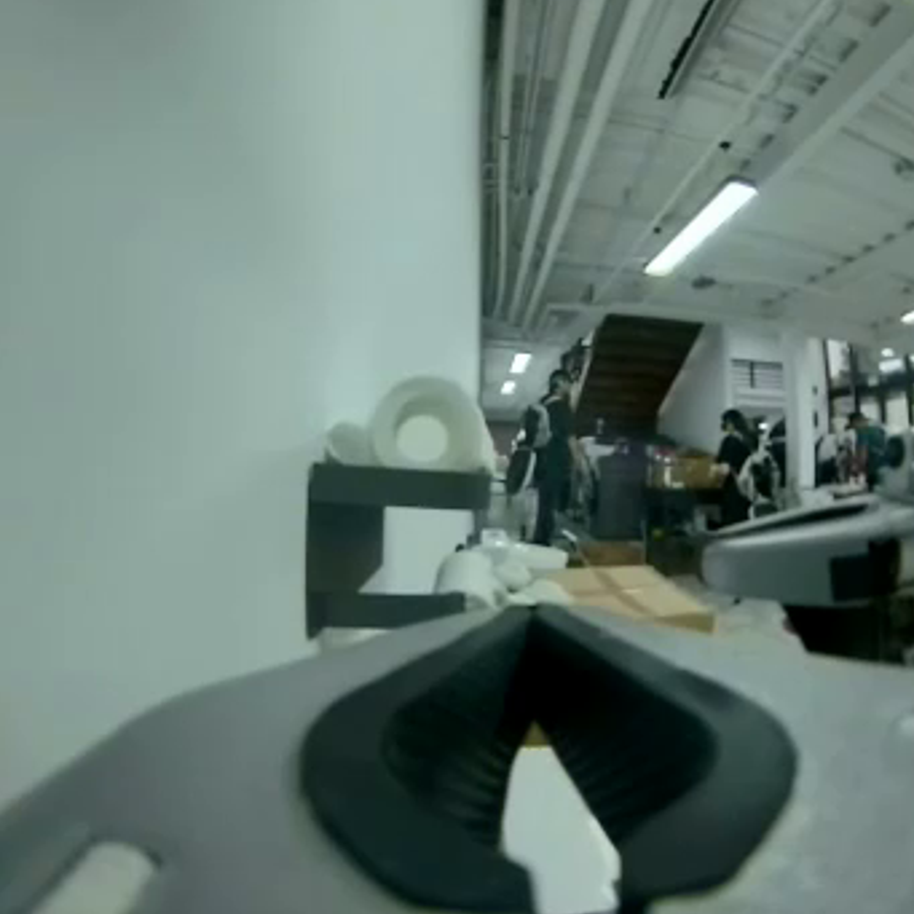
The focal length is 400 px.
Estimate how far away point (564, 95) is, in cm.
134.4
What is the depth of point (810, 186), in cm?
202.2
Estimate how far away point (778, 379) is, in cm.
371.9
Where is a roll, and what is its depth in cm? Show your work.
Location: (440, 400)
Opposite edges: (371, 424), (483, 424)
Span in the image = 483 − 371 = 112 px
Real span ≈ 6.4 cm
Distance = focal length × real span / span in the image = 400 × 6.4 / 112 = 22.9 cm
